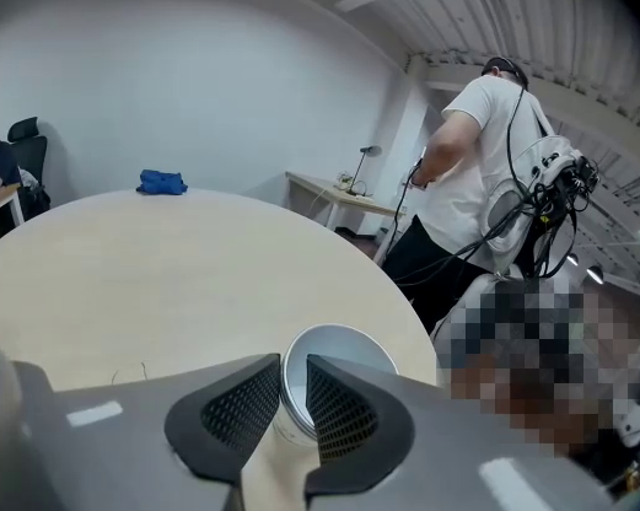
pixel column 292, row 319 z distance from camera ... 0.228 m
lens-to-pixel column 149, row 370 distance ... 0.107 m
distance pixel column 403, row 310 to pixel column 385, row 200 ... 2.708 m
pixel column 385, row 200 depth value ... 2.730 m
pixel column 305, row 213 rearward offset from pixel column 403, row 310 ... 2.088 m
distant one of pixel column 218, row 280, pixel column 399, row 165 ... Pixel column 399, row 165
